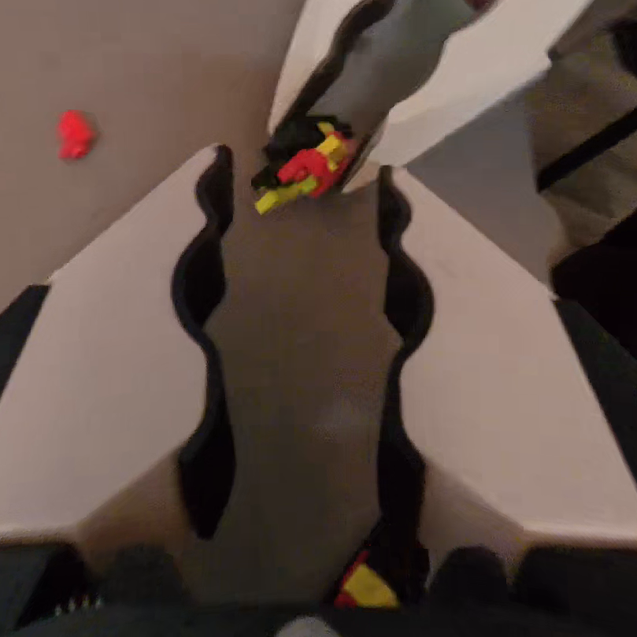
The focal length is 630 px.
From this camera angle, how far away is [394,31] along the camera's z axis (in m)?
0.26

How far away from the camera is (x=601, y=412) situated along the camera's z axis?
7.9 centimetres

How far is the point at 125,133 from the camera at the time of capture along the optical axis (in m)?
0.18

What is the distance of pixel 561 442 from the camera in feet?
0.25

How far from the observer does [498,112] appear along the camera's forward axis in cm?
28.3

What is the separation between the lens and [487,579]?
0.06 metres
